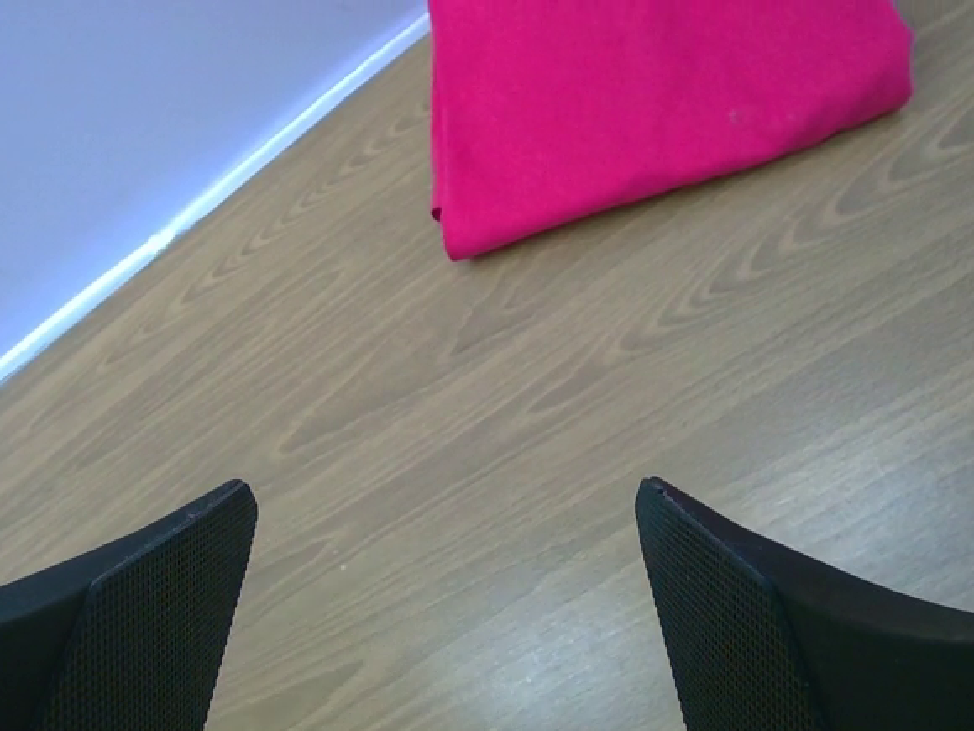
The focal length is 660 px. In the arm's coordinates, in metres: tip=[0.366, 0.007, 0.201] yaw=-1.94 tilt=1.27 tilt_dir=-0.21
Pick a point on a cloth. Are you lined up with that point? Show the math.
Cloth: pixel (576, 108)
Spot straight below the gripper: (642, 574)
Error right in the image ≈ -0.002 m
Error up in the image ≈ 0.249 m
Image right, in the arm's axes = (cos(yaw), sin(yaw)) = (cos(-1.94), sin(-1.94)) = (-0.361, -0.933)
Image up, in the arm's axes = (-sin(yaw), cos(yaw)) = (0.933, -0.361)
Move = error right * image right + error up * image up = -0.002 * (-0.361, -0.933) + 0.249 * (0.933, -0.361) = (0.233, -0.088) m
Target = tip + move = (0.366, 0.007) + (0.233, -0.088) = (0.599, -0.081) m
Distance to move = sqrt(0.233^2 + (-0.088)^2) = 0.249 m
Lined up (within 0.02 m)? 0.249 >= 0.02, so no
